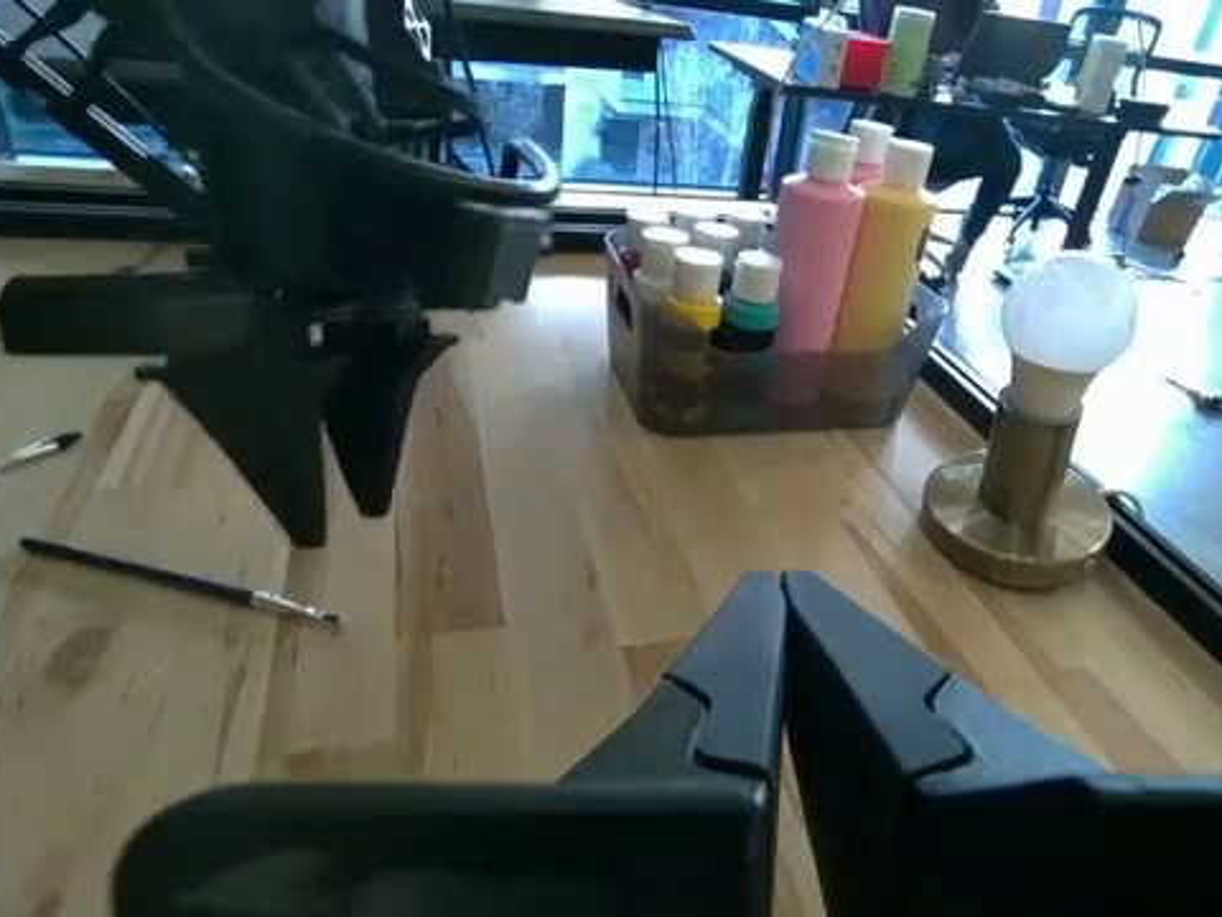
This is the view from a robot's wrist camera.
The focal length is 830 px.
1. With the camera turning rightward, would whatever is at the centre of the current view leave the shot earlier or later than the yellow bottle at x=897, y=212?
earlier
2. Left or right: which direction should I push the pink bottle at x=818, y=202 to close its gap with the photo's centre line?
left
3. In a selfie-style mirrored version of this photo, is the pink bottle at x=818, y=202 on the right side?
no
